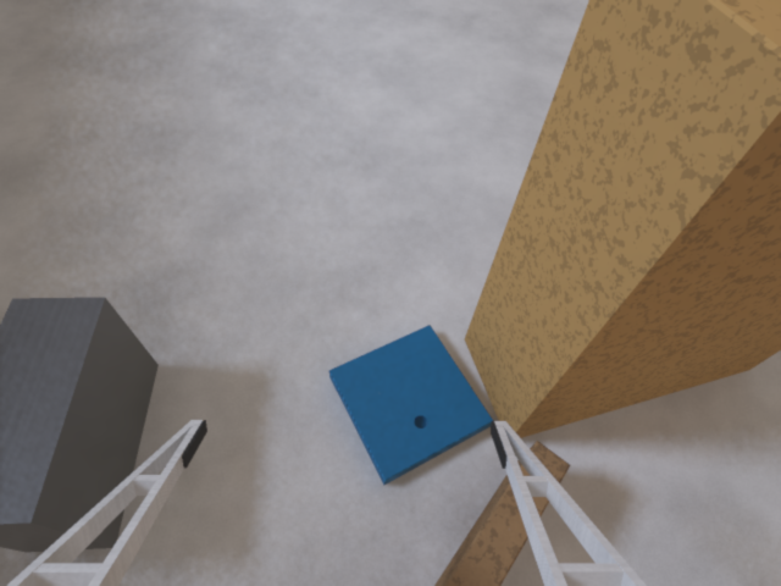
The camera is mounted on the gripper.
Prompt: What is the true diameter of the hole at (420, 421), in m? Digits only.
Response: 0.007

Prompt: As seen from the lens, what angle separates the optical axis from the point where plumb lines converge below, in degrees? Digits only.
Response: 34

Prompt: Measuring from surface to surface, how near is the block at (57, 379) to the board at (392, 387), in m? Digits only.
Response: 0.094

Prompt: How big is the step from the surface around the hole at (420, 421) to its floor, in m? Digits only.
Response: 0.005

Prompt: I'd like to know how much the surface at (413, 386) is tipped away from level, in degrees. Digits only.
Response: 0

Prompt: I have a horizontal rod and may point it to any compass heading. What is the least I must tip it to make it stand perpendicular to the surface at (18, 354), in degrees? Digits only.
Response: 90

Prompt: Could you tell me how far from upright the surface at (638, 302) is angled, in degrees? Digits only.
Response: 0

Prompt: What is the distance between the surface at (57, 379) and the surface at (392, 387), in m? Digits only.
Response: 0.148

